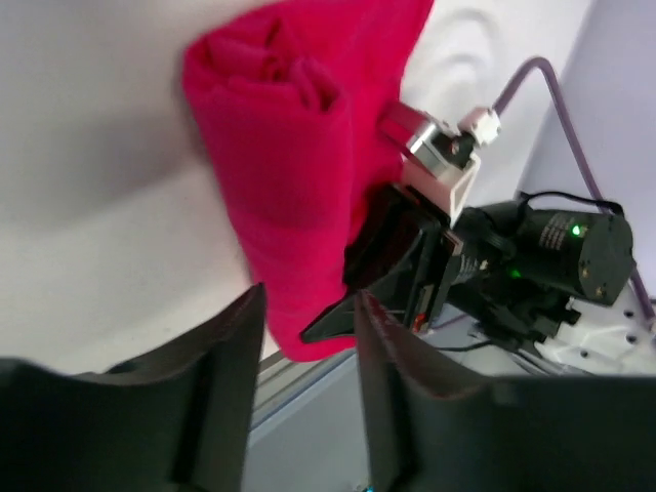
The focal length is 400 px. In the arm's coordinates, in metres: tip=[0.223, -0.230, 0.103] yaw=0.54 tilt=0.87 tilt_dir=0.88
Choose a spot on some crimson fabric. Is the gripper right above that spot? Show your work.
Crimson fabric: pixel (290, 84)
Spot straight below the gripper: (175, 207)
Gap right in the picture ≈ 0.025 m
Gap up in the picture ≈ 0.065 m
Picture right, in the arm's axes = (cos(yaw), sin(yaw)) = (cos(0.54), sin(0.54)) = (0.858, 0.514)
Picture up, in the arm's axes = (-sin(yaw), cos(yaw)) = (-0.514, 0.858)
Move = gap right × picture right + gap up × picture up = 0.025 × (0.858, 0.514) + 0.065 × (-0.514, 0.858) = (-0.012, 0.069) m
New position = tip + move = (0.223, -0.230) + (-0.012, 0.069) = (0.211, -0.161) m
Distance to move = √((-0.012)² + 0.069²) = 0.070 m
Lined up (within 0.02 m)? 0.070 ≥ 0.02, so no
